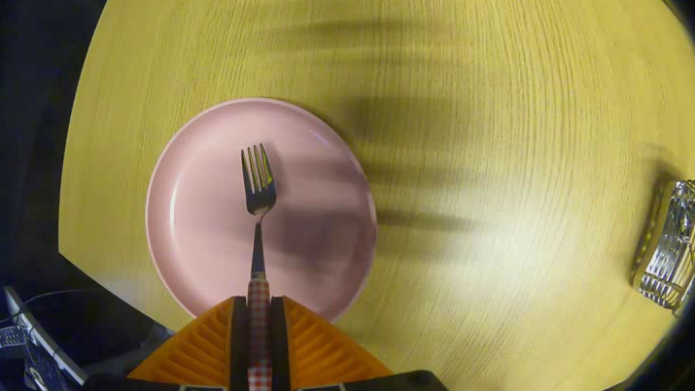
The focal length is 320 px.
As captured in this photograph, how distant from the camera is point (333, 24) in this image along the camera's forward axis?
23.5cm

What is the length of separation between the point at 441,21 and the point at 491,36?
0.042 metres

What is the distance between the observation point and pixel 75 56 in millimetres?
534

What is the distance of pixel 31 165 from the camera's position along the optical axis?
50.9 cm

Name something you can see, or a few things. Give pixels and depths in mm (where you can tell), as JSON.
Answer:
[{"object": "fork", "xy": [258, 204]}, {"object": "pink plate", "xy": [196, 224], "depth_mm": 256}]

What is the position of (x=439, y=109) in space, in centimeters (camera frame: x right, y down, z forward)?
(6.9, -6.7, 21.4)

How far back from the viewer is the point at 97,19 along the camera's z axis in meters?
0.543

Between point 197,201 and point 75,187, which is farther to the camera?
point 75,187

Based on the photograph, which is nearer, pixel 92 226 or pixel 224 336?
pixel 224 336

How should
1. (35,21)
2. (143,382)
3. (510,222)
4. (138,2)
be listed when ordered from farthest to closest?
(35,21) > (138,2) > (510,222) > (143,382)

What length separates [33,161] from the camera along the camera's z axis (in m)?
0.513

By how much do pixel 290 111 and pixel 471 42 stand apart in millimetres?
155

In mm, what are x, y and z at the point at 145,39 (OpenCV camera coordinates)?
(-240, -228, 294)

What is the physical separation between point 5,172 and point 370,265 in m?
0.887

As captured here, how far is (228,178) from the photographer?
0.817ft

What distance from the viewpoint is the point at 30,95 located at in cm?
45.8

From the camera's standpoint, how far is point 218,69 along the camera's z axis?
0.264 meters

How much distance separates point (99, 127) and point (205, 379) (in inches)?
15.90
